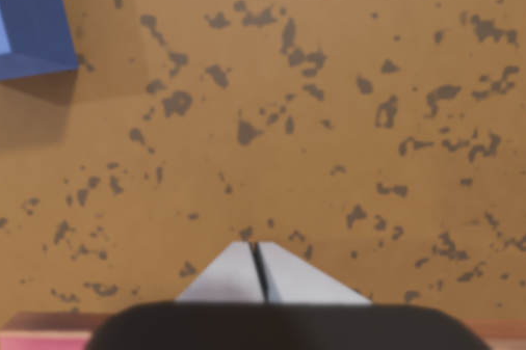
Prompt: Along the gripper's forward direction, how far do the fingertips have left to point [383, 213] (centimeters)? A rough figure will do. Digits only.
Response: 1

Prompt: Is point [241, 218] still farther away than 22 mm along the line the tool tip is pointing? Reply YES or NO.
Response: NO.

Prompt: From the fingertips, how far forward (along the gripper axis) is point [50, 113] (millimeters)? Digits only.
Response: 9

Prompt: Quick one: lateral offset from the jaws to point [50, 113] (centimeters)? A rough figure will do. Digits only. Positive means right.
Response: -8

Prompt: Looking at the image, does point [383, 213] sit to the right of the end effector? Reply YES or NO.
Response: YES.

